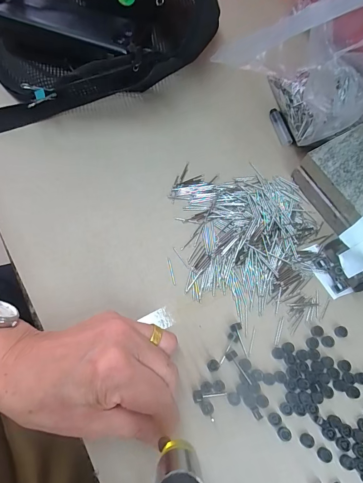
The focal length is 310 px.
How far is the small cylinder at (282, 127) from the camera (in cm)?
33.3
